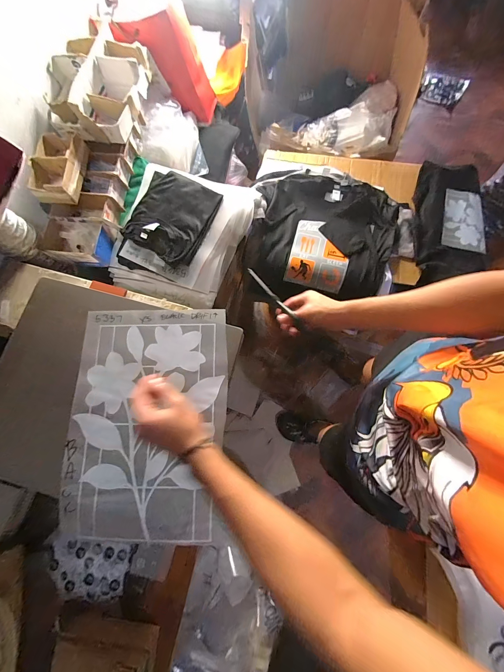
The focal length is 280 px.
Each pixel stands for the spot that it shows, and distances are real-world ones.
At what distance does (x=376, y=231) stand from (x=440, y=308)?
2.088ft

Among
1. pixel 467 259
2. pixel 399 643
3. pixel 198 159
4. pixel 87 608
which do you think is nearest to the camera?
pixel 399 643

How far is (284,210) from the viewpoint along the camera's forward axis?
0.968 m

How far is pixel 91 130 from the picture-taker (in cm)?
74.4

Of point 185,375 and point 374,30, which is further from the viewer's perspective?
point 374,30

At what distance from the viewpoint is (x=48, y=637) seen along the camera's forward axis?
0.697m

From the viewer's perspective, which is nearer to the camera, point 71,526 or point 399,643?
point 399,643

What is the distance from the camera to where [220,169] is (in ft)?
3.825

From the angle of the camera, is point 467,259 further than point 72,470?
Yes

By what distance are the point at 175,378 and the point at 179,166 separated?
842 millimetres

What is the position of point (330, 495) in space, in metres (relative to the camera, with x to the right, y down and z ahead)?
(0.332, 0.683, 1.254)

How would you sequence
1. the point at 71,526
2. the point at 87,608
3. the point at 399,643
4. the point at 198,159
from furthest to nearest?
1. the point at 198,159
2. the point at 87,608
3. the point at 71,526
4. the point at 399,643

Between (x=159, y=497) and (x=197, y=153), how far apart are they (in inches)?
42.94

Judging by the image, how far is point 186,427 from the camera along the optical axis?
0.406 m

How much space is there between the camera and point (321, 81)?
1358 millimetres

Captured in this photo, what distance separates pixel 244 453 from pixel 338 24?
1836mm

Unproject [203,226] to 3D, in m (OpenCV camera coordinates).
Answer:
(-0.132, -0.295, 0.746)

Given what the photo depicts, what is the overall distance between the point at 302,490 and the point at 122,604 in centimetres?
76.4

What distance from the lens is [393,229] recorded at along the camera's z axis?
0.963 m

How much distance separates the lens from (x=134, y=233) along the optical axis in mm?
743

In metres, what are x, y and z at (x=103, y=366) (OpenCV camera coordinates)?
(-0.293, 0.059, 0.553)

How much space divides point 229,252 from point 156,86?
0.643 m

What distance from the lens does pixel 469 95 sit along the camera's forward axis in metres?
1.755
